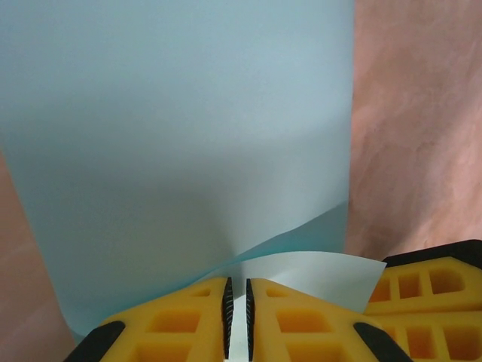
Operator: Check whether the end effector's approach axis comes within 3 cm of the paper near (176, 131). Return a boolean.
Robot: false
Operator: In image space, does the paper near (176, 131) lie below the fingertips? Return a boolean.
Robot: false
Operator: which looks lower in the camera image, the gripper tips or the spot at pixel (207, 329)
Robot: the spot at pixel (207, 329)
